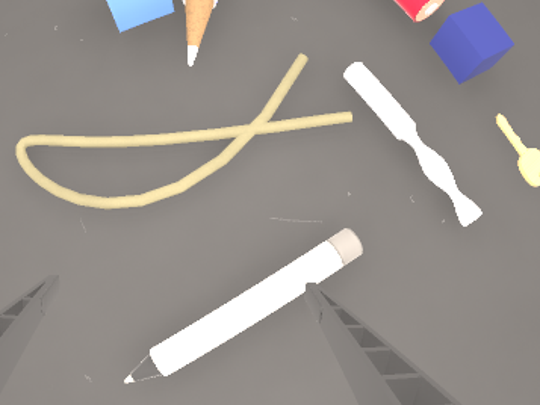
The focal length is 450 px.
- camera-to-marker at pixel x=248, y=307 distance: 18.1 cm
- the spot at pixel x=510, y=168 range from camera: 22.4 cm
- Euclidean the spot at pixel x=61, y=343–the marker at pixel x=248, y=307: 9.0 cm
- the spot at pixel x=198, y=242 depth from viewpoint: 19.9 cm
- camera depth of the spot at pixel x=99, y=179: 20.2 cm
- the spot at pixel x=17, y=221 depth estimate: 19.3 cm
